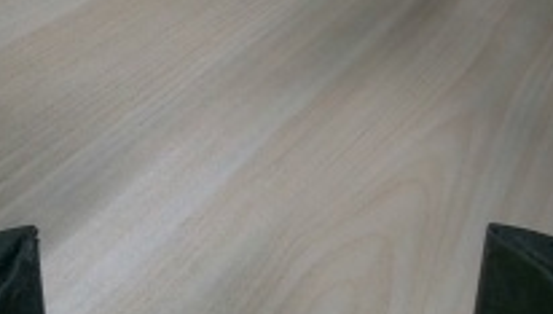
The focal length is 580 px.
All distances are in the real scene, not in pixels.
straight-line distance the spot at pixel <444, 73> to the spot at pixel <495, 304>: 0.170 metres
the spot at pixel <240, 146> distance from lens: 0.184 metres
camera depth of the spot at pixel <320, 170>: 0.190 metres
the spot at pixel <495, 304> or the spot at pixel <417, 140> farther away: the spot at pixel <417, 140>
line length the spot at pixel <320, 170> to the spot at pixel <417, 140>: 0.045 metres
range to the spot at pixel <457, 240>: 0.191 metres
camera proximity the spot at pixel <444, 73> vs the spot at pixel <334, 111>: the spot at pixel <334, 111>
